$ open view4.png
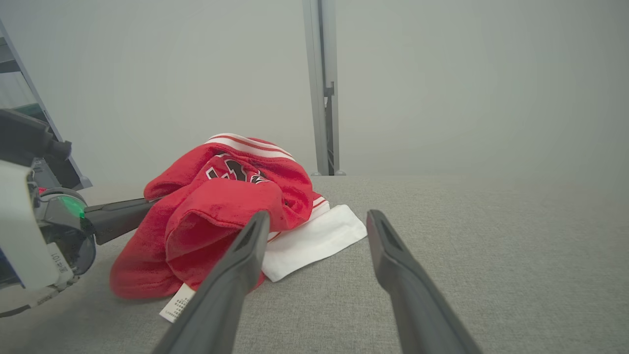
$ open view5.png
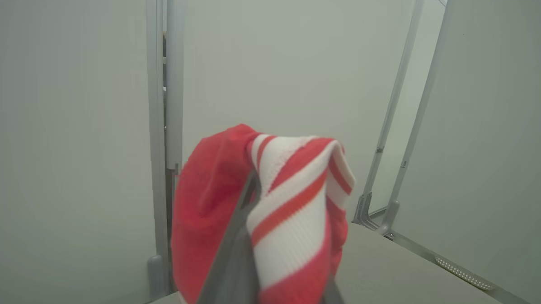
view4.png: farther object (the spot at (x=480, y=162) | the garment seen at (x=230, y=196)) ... The spot at (x=480, y=162)
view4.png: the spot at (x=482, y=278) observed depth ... 21.4 centimeters
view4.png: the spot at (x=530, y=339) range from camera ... 16.5 centimeters
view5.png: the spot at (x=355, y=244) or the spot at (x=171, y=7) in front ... The spot at (x=171, y=7)
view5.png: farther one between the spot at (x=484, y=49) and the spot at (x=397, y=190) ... The spot at (x=397, y=190)
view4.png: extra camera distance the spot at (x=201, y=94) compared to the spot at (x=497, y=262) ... 47.2 centimeters
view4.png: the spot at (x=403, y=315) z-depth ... 6.8 centimeters
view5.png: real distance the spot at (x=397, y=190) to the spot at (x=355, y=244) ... 66.5 centimeters
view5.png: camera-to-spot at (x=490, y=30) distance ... 73.5 centimeters
